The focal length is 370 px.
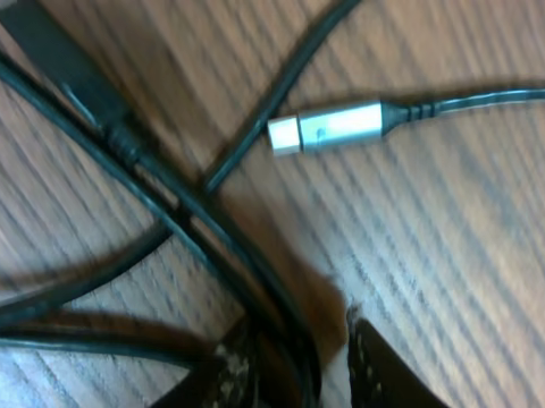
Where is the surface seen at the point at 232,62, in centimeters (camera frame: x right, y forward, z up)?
(-1.0, 9.4, 3.5)

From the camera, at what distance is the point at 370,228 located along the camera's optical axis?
0.331ft

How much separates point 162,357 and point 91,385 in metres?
0.019

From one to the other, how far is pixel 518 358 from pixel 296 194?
8.9cm

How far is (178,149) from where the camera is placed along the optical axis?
0.094 m

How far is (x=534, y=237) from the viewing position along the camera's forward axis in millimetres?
107

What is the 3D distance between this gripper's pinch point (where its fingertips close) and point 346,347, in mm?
16

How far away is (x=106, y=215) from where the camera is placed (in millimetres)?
94

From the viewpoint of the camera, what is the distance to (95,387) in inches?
3.80

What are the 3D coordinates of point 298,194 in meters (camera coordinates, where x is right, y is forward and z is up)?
(0.007, 0.098, 0.003)

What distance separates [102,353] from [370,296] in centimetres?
7.1

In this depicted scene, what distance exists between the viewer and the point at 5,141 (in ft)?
0.297

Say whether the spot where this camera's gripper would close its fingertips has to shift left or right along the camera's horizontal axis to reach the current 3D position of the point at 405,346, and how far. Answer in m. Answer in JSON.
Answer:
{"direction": "right", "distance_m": 0.031}

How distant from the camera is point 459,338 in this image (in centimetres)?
10.6

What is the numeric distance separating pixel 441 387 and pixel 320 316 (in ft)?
0.149

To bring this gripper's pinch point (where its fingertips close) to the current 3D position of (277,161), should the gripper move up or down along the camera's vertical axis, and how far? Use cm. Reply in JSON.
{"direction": "up", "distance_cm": 4.5}

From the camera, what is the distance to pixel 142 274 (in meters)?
0.096

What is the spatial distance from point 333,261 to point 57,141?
7.4 cm

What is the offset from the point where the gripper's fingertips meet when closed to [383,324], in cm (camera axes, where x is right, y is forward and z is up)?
(2.3, 0.9, -0.1)

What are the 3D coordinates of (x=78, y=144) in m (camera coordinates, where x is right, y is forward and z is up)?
(-0.045, 0.092, 0.014)

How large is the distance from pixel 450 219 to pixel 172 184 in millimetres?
78

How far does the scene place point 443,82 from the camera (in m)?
0.099
